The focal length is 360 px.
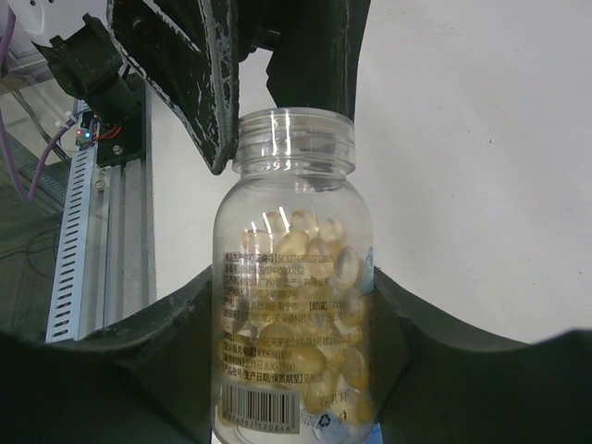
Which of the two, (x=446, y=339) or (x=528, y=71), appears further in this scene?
(x=528, y=71)

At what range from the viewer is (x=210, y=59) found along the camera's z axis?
103 millimetres

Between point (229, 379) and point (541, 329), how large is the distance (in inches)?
12.35

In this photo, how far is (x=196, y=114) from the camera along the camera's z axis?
0.379 feet

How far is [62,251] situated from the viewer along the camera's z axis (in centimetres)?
43.8

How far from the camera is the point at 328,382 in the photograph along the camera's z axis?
0.296 feet

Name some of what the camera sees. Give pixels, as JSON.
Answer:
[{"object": "clear bottle", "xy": [294, 185]}]

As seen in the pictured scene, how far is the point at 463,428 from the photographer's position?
0.06m

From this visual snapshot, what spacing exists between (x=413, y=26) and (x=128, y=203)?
0.50 m

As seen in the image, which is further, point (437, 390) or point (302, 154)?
point (302, 154)

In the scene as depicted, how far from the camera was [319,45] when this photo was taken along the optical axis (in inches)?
5.37

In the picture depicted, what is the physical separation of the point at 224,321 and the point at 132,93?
55.4 cm

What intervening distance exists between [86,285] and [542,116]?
1.861 ft

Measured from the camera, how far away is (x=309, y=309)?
0.297 feet

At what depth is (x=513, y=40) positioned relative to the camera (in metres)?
0.50

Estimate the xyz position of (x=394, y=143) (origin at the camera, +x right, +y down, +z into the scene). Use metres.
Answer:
(0.118, -0.098, 0.438)

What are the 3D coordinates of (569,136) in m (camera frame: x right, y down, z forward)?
(0.308, -0.100, 0.403)

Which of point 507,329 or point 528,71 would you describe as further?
point 528,71
